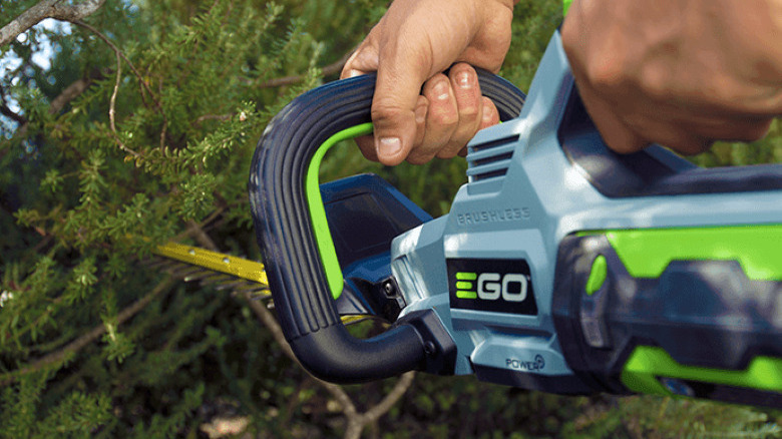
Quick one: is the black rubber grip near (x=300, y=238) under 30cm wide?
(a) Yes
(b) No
a
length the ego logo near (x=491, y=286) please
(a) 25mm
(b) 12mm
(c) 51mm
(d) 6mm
c
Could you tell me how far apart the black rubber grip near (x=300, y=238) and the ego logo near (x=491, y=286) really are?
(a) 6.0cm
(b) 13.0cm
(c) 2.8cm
b
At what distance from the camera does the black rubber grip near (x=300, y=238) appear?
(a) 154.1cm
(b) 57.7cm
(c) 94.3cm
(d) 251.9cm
b
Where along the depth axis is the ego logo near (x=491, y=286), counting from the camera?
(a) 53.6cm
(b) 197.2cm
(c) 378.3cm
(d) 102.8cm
a
